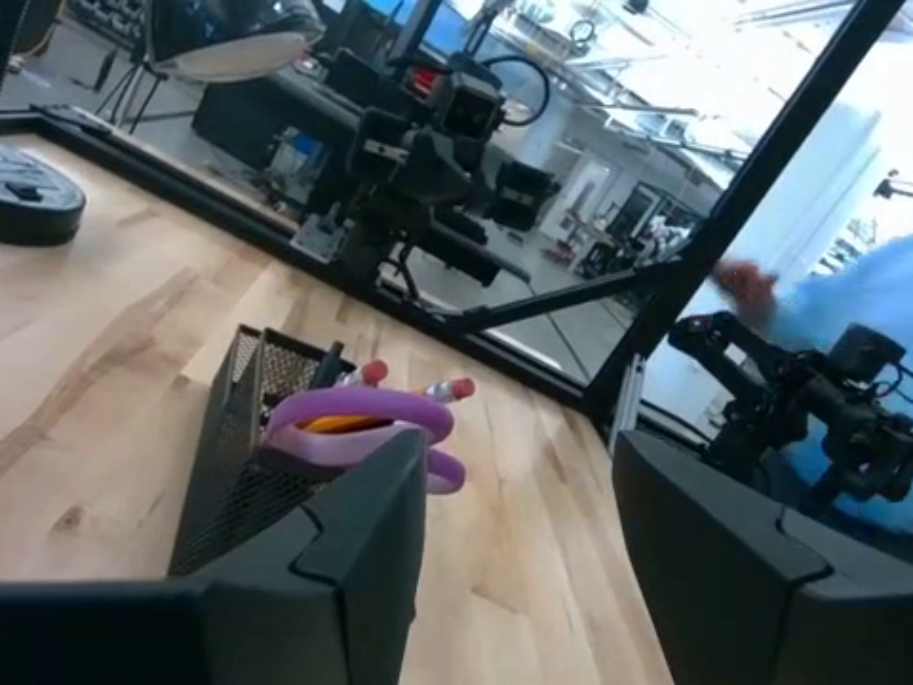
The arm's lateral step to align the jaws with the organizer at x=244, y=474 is 0.097 m to the left.
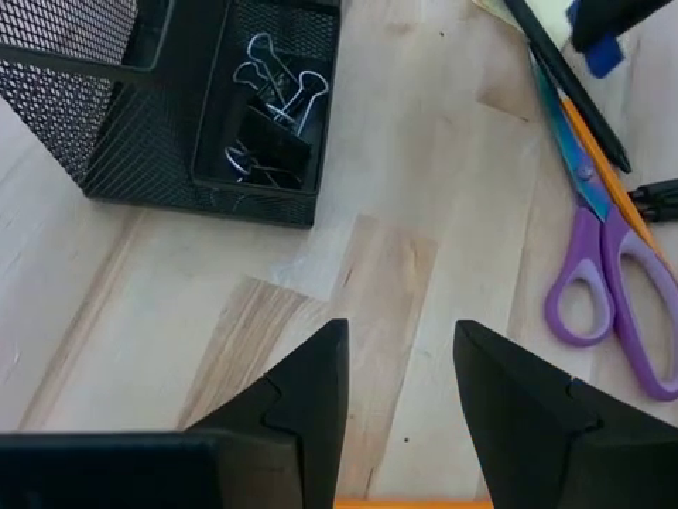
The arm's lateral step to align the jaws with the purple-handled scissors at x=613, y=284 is 0.121 m to the right.
